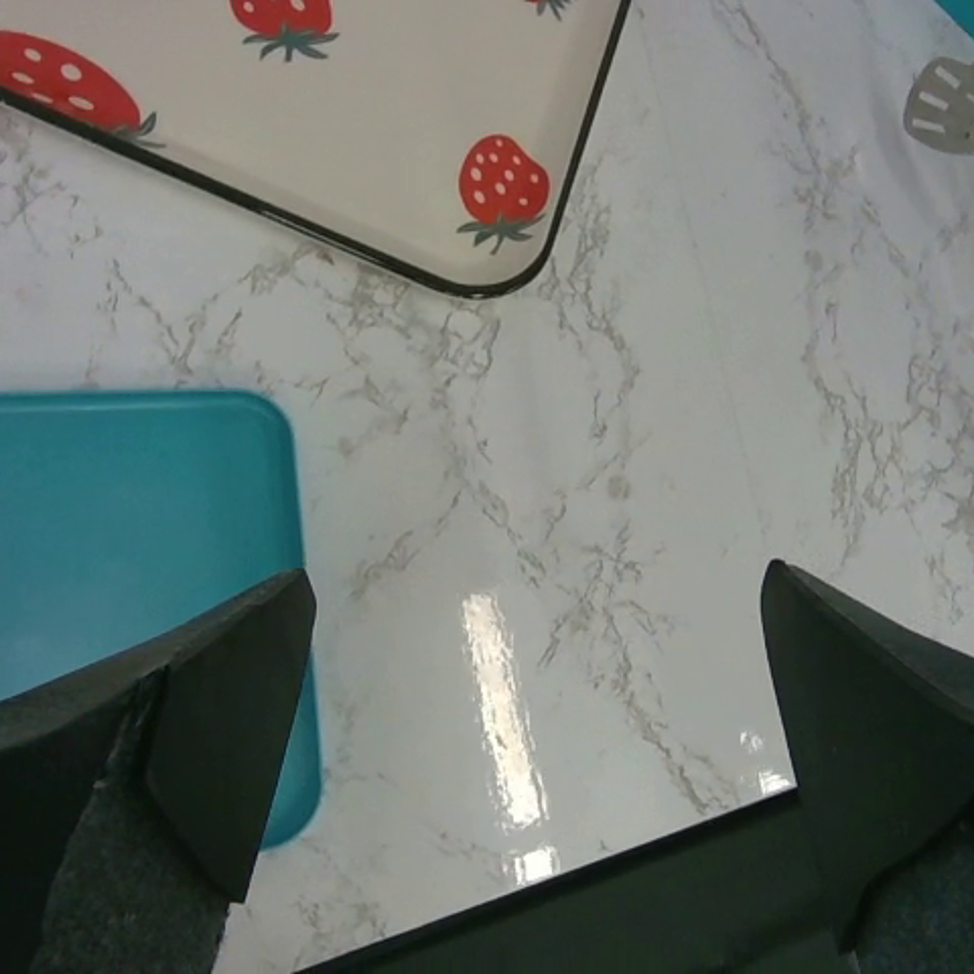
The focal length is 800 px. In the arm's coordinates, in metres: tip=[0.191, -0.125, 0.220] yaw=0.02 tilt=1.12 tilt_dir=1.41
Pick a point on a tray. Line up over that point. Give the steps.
Tray: at (404, 130)
Where the gripper would land: (365, 628)
Offset right in the image ≈ 0.006 m
Offset up in the image ≈ 0.236 m
Image right, in the arm's axes = (cos(yaw), sin(yaw)) = (cos(0.02), sin(0.02)) = (1.000, 0.020)
Image up, in the arm's axes = (-sin(yaw), cos(yaw)) = (-0.020, 1.000)
Move = offset right × image right + offset up × image up = 0.006 × (1.000, 0.020) + 0.236 × (-0.020, 1.000) = (0.001, 0.236) m
Target = tip + move = (0.191, -0.125) + (0.001, 0.236) = (0.192, 0.111) m
Distance to move = √(0.001² + 0.236²) = 0.236 m
Lined up to begin with (within 0.02 m)? 0.236 ≥ 0.02, so no
